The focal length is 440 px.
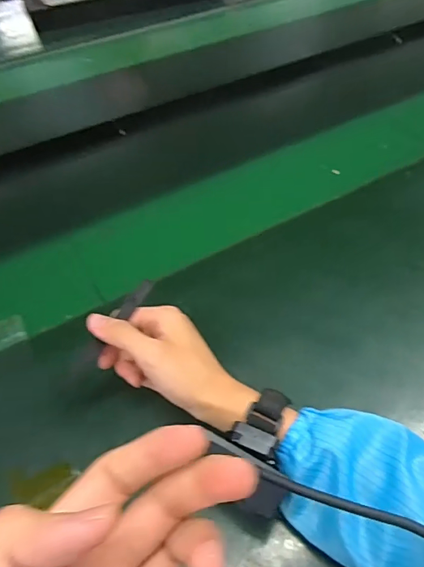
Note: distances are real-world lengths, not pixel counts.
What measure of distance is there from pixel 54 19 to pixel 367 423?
3.542 feet

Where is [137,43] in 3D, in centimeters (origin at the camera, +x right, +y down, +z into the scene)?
(-21.0, -68.8, 133.3)

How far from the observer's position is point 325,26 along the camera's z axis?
6.884ft

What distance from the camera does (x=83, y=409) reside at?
1.247 feet

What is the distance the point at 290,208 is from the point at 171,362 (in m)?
0.358

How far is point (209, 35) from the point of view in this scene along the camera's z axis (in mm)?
1431

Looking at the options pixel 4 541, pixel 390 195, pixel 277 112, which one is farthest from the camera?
pixel 277 112

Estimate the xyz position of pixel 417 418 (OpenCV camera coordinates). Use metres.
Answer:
(0.182, 0.120, 0.376)

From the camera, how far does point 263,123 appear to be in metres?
1.260

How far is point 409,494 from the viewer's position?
27.2cm

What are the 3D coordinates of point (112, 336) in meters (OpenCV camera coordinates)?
(-0.074, 0.040, 0.341)

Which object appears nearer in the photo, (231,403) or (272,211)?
(231,403)

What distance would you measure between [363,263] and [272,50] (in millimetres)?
2075

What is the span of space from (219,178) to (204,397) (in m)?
0.385

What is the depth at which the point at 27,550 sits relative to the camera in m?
0.118

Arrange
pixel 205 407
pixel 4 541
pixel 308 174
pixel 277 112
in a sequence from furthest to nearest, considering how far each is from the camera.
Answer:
pixel 277 112, pixel 308 174, pixel 205 407, pixel 4 541

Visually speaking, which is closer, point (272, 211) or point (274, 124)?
point (272, 211)

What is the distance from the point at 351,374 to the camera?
409 mm

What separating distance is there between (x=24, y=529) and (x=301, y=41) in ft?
8.112

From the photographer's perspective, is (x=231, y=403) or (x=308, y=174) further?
(x=308, y=174)

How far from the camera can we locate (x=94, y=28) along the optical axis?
1.062 meters

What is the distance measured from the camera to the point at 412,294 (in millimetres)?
455

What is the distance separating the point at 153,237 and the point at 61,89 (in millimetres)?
966
